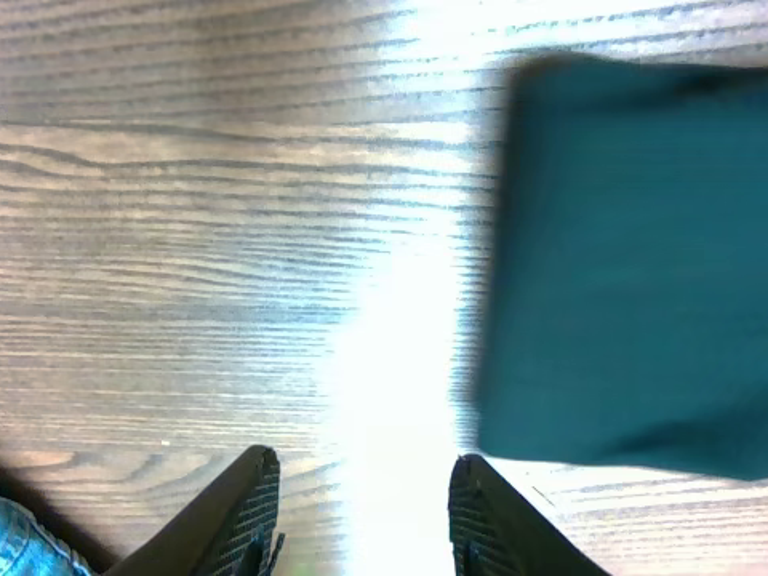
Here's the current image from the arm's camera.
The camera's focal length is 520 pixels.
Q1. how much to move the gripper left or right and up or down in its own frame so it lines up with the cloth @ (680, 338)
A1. 13.0 cm to the right, then 4.1 cm down.

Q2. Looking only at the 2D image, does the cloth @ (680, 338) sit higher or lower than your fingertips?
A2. Higher.

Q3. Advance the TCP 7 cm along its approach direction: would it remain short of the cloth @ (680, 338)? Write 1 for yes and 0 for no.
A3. 1

